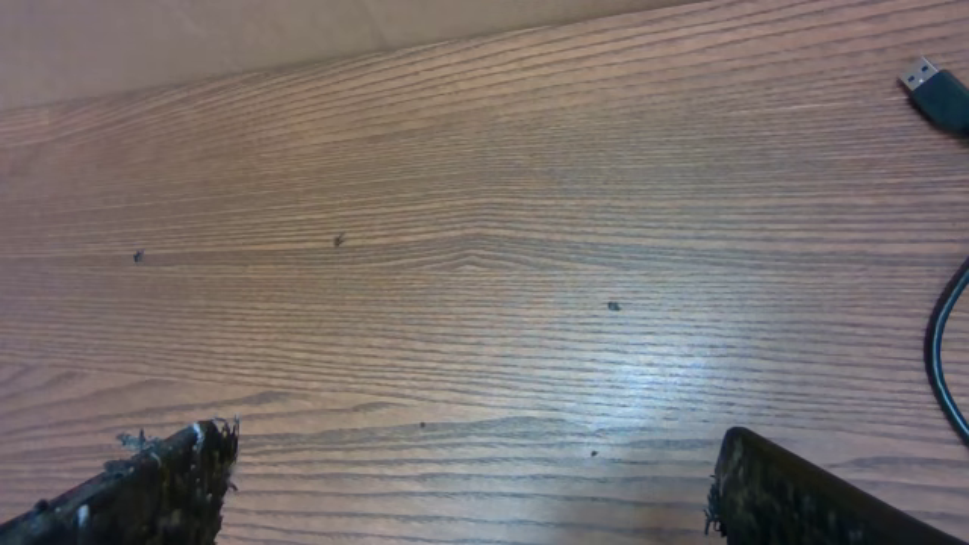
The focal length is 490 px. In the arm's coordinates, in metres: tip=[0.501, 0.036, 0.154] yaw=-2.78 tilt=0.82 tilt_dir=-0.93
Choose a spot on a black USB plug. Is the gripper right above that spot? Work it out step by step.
Black USB plug: pixel (936, 91)
Where the gripper would land: (572, 449)
Gap right in the image ≈ 0.186 m
Gap up in the image ≈ 0.167 m
Image right, in the arm's axes = (cos(yaw), sin(yaw)) = (cos(-2.78), sin(-2.78)) = (-0.935, -0.354)
Image up, in the arm's axes = (-sin(yaw), cos(yaw)) = (0.354, -0.935)
Move = gap right × image right + gap up × image up = 0.186 × (-0.935, -0.354) + 0.167 × (0.354, -0.935) = (-0.115, -0.222) m
Goal = tip + move = (0.501, 0.036) + (-0.115, -0.222) = (0.386, -0.186) m
Length of the move = √((-0.115)² + (-0.222)²) = 0.250 m
Lined up (within 0.02 m)? 0.250 ≥ 0.02, so no
